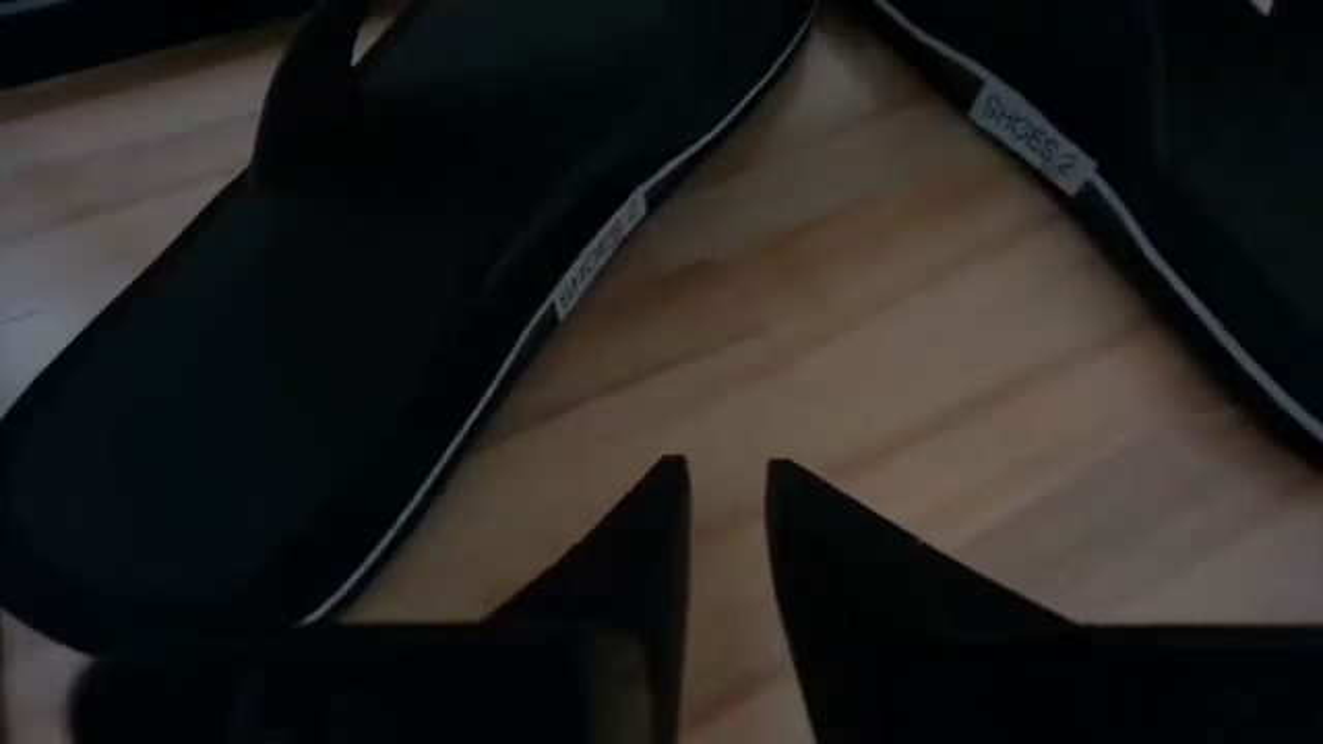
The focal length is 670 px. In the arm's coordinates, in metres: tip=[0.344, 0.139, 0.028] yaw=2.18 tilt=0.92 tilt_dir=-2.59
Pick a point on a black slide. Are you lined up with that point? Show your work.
Black slide: at (1150, 96)
Where the gripper would land if lowered straight down: (703, 560)
Error right in the image ≈ 0.114 m
Error up in the image ≈ 0.109 m
Image right, in the arm's axes = (cos(yaw), sin(yaw)) = (cos(2.18), sin(2.18)) = (-0.572, 0.820)
Image up, in the arm's axes = (-sin(yaw), cos(yaw)) = (-0.820, -0.572)
Move = error right × image right + error up × image up = 0.114 × (-0.572, 0.820) + 0.109 × (-0.820, -0.572) = (-0.155, 0.031) m
Goal = tip + move = (0.344, 0.139) + (-0.155, 0.031) = (0.189, 0.170) m
Distance to move = √((-0.155)² + 0.031²) = 0.158 m
Lined up (within 0.02 m)? 0.158 ≥ 0.02, so no
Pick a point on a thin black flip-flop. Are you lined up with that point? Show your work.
Thin black flip-flop: at (236, 435)
Where the gripper would land if lowered straight down: (703, 560)
Error right in the image ≈ -0.093 m
Error up in the image ≈ 0.017 m
Image right, in the arm's axes = (cos(yaw), sin(yaw)) = (cos(2.18), sin(2.18)) = (-0.572, 0.820)
Image up, in the arm's axes = (-sin(yaw), cos(yaw)) = (-0.820, -0.572)
Move = error right × image right + error up × image up = -0.093 × (-0.572, 0.820) + 0.017 × (-0.820, -0.572) = (0.039, -0.086) m
Goal = tip + move = (0.344, 0.139) + (0.039, -0.086) = (0.383, 0.053) m
Distance to move = √(0.039² + (-0.086)²) = 0.094 m
Lined up (within 0.02 m)? 0.094 ≥ 0.02, so no
